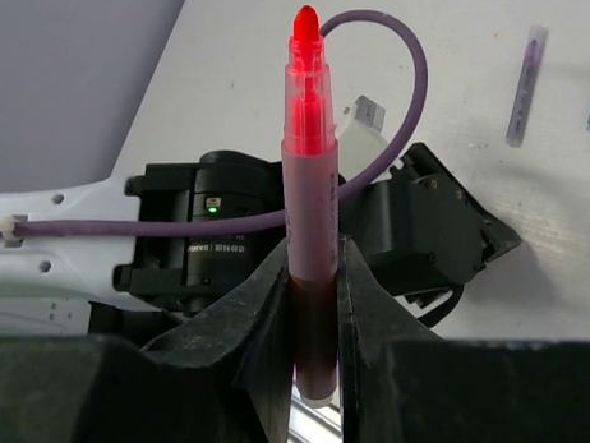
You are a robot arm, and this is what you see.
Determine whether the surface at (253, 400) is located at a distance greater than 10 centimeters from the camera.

No

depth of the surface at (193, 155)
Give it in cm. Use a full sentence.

The surface at (193, 155) lies at roughly 74.2 centimeters from the camera.

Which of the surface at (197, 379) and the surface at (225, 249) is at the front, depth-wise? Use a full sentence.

Between the surface at (197, 379) and the surface at (225, 249), the one closer to the camera is the surface at (197, 379).

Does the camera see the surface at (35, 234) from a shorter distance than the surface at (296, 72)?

No

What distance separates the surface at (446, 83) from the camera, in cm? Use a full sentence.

The camera sees the surface at (446, 83) at a depth of 50.3 centimeters.

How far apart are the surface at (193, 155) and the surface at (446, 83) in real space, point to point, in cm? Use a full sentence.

The direct distance between the surface at (193, 155) and the surface at (446, 83) works out to 39.0 centimeters.

